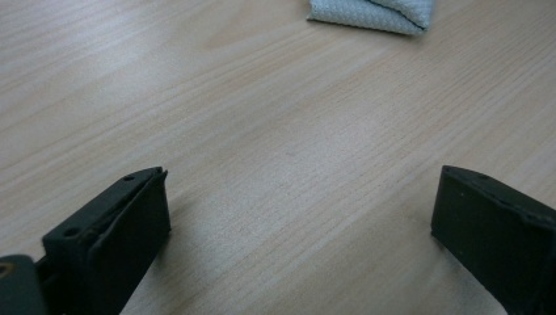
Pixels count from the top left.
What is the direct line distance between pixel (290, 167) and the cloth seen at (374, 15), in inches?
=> 3.6
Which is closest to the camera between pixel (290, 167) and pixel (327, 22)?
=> pixel (290, 167)
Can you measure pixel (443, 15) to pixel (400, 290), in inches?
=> 5.5
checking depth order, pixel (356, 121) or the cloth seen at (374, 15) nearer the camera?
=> pixel (356, 121)
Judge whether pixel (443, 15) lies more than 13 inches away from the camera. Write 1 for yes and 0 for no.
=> 0
